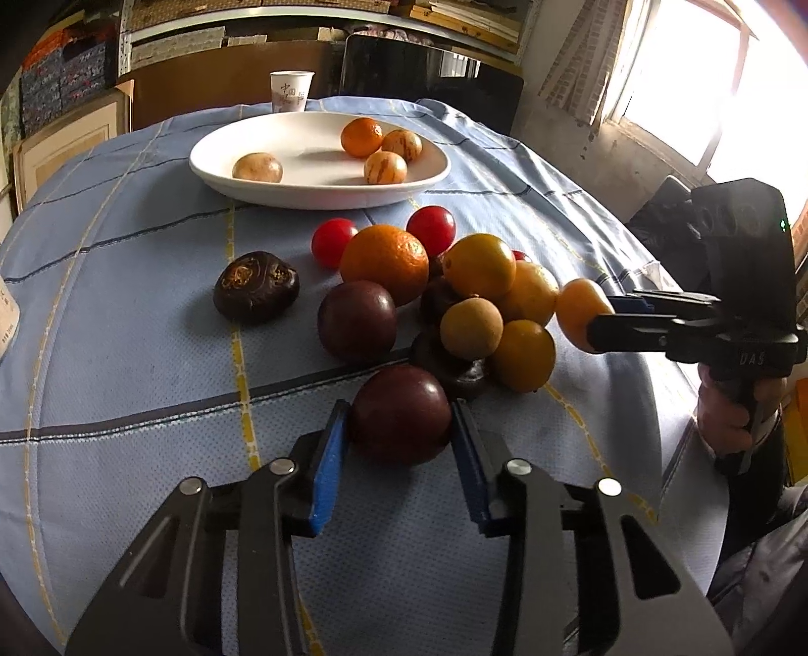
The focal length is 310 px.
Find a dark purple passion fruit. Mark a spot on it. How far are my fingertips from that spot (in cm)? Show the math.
Where the fingertips would meet: at (399, 414), depth ≈ 13.1 cm
Dark purple passion fruit: at (401, 414), depth ≈ 10.3 cm
Ahead = object depth - fingertip depth = 10.3 - 13.1 = -2.8 cm
Right of the fingertips ≈ 0.1 cm
Down from the fingertips ≈ -0.7 cm
Distance = √(ahead² + right² + down²) = √((-2.8)² + 0.1² + (-0.7)²) = 2.9 cm
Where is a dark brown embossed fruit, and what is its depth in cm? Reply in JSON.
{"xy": [254, 285], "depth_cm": 14.5}
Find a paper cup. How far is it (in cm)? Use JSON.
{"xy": [290, 91], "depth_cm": 35.6}
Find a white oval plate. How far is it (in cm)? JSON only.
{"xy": [262, 187], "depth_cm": 17.4}
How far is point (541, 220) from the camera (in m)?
0.319
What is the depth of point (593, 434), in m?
0.146
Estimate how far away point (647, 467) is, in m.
0.128
